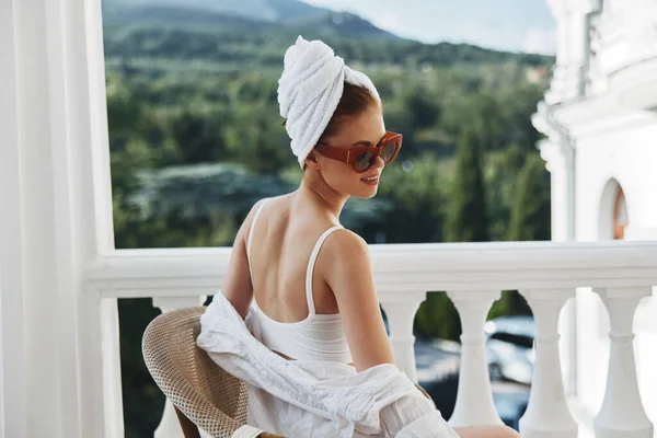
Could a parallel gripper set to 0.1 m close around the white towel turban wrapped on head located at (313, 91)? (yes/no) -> No
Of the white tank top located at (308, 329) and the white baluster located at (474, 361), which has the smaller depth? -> The white tank top
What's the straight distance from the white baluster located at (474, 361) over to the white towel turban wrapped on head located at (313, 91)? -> Around 0.92 m
